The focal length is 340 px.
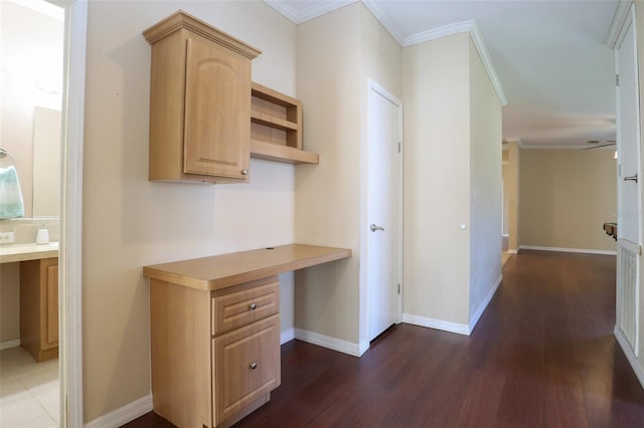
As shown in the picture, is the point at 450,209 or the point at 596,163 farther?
the point at 596,163

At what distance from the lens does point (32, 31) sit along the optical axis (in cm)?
270

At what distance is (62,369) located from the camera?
1605 mm

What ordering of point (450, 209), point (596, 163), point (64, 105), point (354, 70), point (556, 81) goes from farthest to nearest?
point (596, 163) → point (556, 81) → point (450, 209) → point (354, 70) → point (64, 105)

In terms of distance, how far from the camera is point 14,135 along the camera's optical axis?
265cm

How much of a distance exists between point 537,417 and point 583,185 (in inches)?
336

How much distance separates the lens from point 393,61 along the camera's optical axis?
318 centimetres

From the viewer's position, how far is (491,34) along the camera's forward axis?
321cm

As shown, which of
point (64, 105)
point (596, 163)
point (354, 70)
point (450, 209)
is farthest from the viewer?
point (596, 163)

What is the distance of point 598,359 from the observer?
8.44 ft

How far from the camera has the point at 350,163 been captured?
8.71ft

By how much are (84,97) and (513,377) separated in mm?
2977

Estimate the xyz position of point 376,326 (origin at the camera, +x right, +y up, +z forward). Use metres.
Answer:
(0.47, -0.95, 2.93)

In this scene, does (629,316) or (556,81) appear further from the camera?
(556,81)

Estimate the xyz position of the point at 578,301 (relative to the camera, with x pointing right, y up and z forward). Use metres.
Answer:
(3.04, -1.04, 4.09)

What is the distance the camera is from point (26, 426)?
179cm

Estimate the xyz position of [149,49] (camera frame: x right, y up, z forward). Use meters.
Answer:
(-0.95, 0.91, 1.90)

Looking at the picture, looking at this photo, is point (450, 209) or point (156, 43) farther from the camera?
point (450, 209)

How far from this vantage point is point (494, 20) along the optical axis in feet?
9.72

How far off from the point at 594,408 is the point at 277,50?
3.18m

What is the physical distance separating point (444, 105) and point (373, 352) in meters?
2.24

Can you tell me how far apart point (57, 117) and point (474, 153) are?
3656 millimetres
